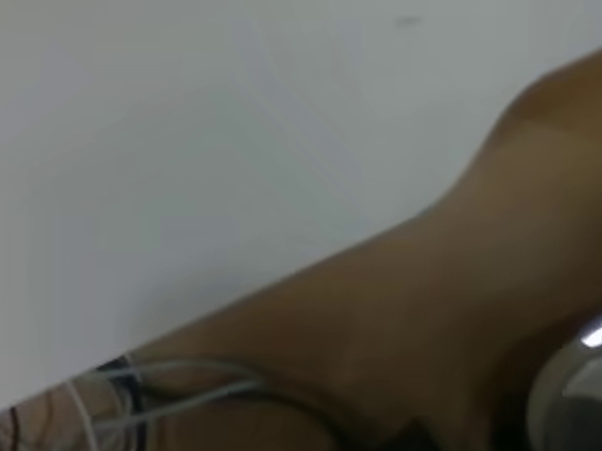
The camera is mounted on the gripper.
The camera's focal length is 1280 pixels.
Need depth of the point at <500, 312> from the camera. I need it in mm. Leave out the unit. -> 1274
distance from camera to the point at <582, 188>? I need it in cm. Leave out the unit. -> 127.8
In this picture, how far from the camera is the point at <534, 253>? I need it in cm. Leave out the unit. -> 127.5
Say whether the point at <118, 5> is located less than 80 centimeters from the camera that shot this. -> yes
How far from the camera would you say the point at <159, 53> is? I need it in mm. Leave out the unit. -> 443
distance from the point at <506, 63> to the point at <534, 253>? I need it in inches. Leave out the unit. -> 33.7
